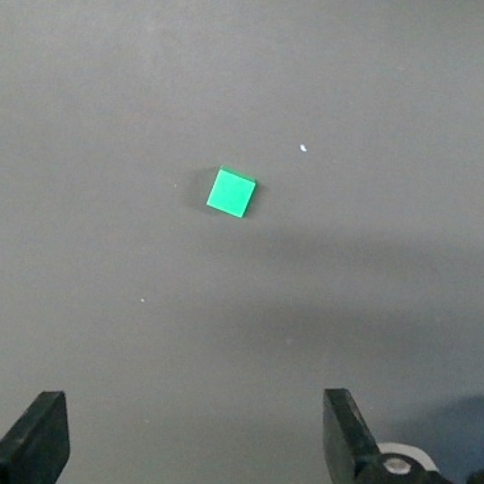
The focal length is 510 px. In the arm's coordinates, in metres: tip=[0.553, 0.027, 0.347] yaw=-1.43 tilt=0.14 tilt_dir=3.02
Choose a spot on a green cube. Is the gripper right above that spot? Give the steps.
Green cube: pixel (232, 188)
Where the gripper would land: (231, 221)
Offset right in the image ≈ 0.002 m
Offset up in the image ≈ 0.035 m
Image right, in the arm's axes = (cos(yaw), sin(yaw)) = (cos(-1.43), sin(-1.43)) = (0.140, -0.990)
Image up, in the arm's axes = (-sin(yaw), cos(yaw)) = (0.990, 0.140)
Move = offset right · image right + offset up · image up = 0.002 · (0.140, -0.990) + 0.035 · (0.990, 0.140) = (0.035, 0.003) m
Goal = tip + move = (0.553, 0.027) + (0.035, 0.003) = (0.588, 0.030) m
Distance to move = √(0.035² + 0.003²) = 0.035 m
Lined up (within 0.02 m)? 0.035 ≥ 0.02, so no
